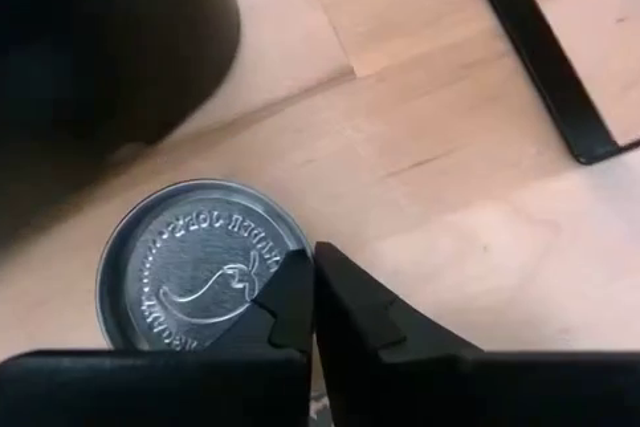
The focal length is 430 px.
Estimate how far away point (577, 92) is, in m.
0.112
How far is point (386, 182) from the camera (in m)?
0.113
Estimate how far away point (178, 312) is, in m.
0.107
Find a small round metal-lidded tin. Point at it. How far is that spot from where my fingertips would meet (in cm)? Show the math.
Where the fingertips would meet: pixel (307, 268), depth ≈ 11.0 cm
Small round metal-lidded tin: pixel (200, 243), depth ≈ 10.8 cm
Forward = object depth - fingertip depth = 10.8 - 11.0 = -0.2 cm
Right of the fingertips ≈ -2.7 cm
Down from the fingertips ≈ -0.6 cm
Total distance = √(forward² + right² + down²) = √((-0.2)² + (-2.7)² + (-0.6)²) = 2.8 cm
